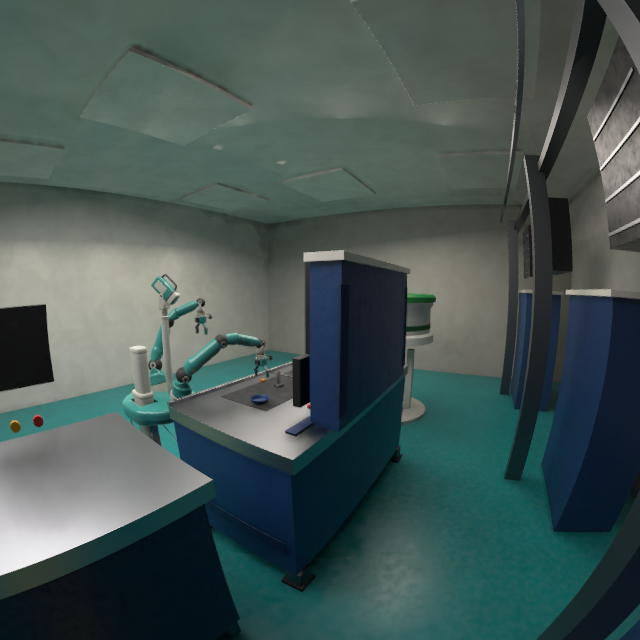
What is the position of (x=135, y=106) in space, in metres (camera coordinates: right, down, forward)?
(-1.553, -1.798, 1.764)

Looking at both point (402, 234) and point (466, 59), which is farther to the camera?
point (402, 234)

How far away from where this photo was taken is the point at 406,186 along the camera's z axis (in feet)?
14.362

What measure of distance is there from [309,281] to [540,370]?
6.173 feet

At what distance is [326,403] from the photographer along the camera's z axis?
4.433ft

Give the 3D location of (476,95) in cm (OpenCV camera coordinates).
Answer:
(124.1, -178.1, 170.9)

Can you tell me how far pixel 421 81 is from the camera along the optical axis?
1.678 m

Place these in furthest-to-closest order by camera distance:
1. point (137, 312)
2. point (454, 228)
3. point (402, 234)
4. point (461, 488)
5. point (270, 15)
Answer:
point (402, 234) → point (454, 228) → point (137, 312) → point (461, 488) → point (270, 15)

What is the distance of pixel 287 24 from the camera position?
1.213m

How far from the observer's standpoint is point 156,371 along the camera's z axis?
75.92 inches

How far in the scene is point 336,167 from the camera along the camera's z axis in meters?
3.749

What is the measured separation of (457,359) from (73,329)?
21.956 ft

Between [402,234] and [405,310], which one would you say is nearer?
[405,310]

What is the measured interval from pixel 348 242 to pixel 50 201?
5.707m

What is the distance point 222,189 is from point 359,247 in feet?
10.158

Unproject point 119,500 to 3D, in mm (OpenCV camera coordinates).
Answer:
(-555, 500, 603)

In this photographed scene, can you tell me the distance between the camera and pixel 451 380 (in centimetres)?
497.9

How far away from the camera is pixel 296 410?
158.4cm

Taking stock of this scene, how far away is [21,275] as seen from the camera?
8.990 feet

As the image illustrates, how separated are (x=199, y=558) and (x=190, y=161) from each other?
157.02 inches

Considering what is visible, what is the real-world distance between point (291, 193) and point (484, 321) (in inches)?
165.02

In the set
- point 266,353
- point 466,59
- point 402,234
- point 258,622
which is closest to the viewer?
point 258,622

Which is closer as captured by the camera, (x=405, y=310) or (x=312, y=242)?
(x=405, y=310)
